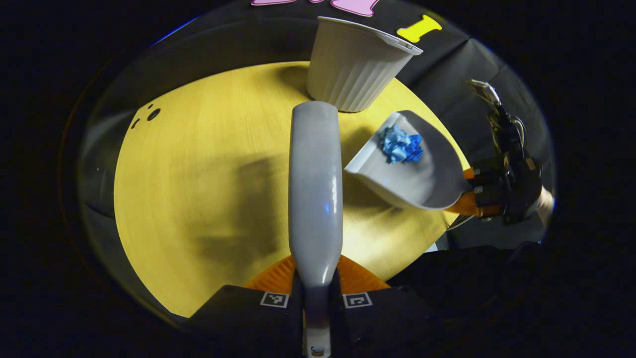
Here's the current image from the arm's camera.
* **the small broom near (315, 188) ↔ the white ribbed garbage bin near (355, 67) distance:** 20.3 centimeters
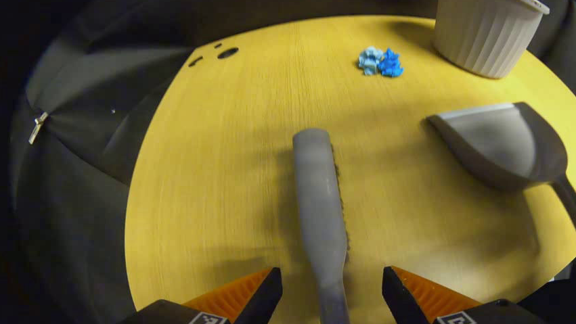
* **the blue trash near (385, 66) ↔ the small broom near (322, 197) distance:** 26.6 centimeters
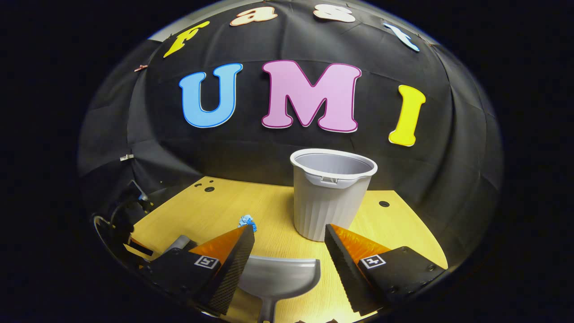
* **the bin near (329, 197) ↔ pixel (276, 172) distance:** 37.3 centimeters
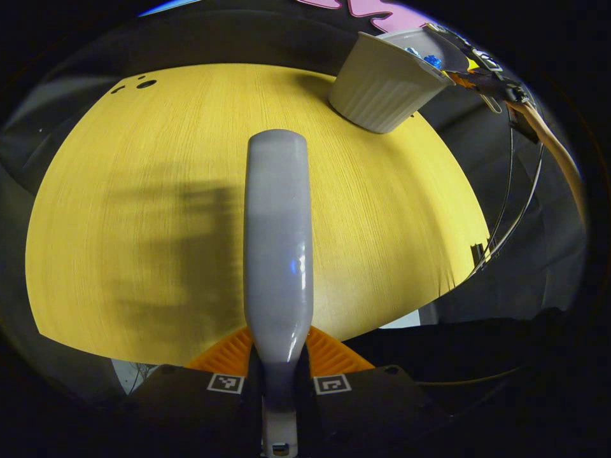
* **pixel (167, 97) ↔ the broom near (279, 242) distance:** 31.2 centimeters
